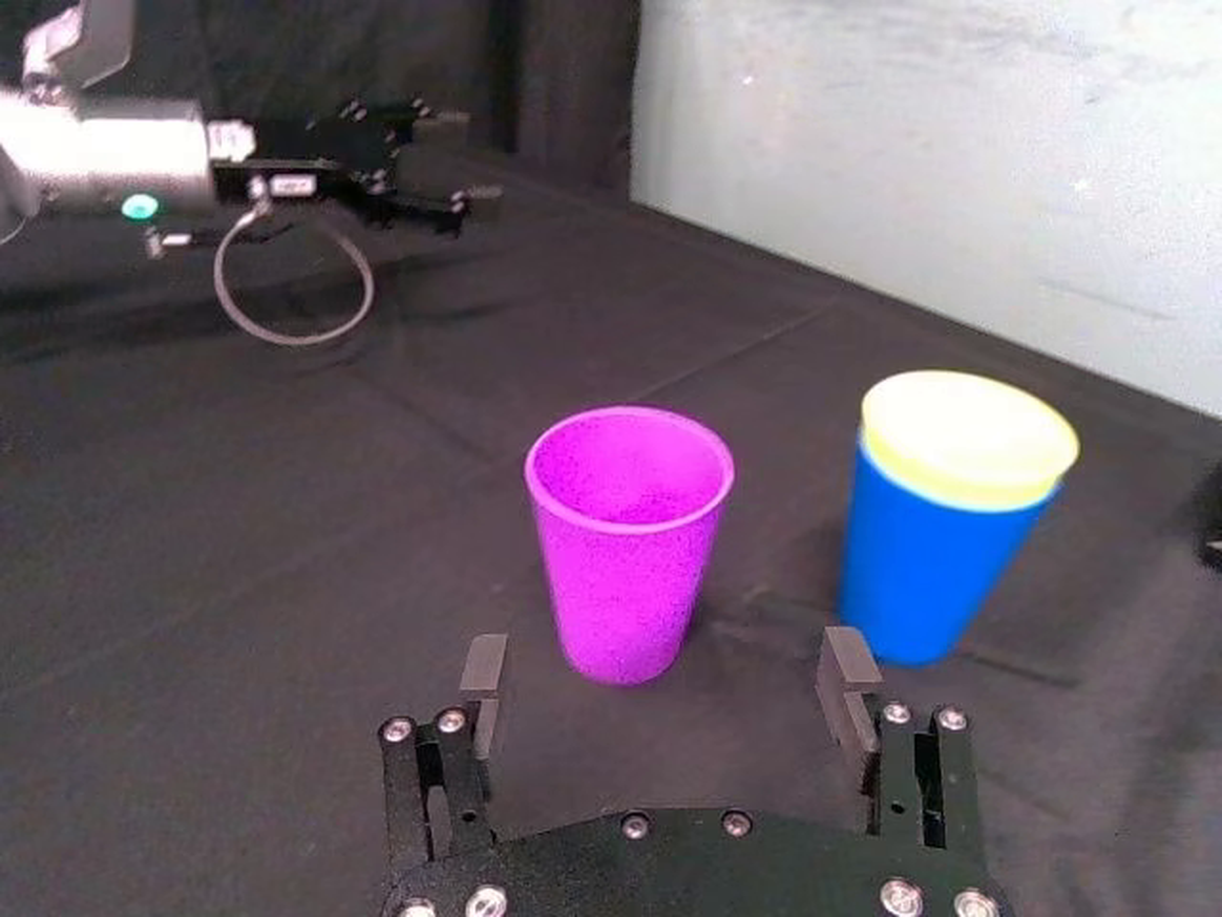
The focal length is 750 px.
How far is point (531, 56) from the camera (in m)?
0.903
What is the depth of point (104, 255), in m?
0.564
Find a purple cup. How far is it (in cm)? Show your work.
Location: (631, 482)
Opposite edges: (569, 660), (650, 407)
Size in pixels = sqrt((650 - 569)^2 + (660 - 407)^2) = 266 px
Real size ≈ 9.4 cm
Depth = focal length * real size / size in pixels = 750 * 9.4 / 266 = 26.5 cm
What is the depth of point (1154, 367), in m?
0.669
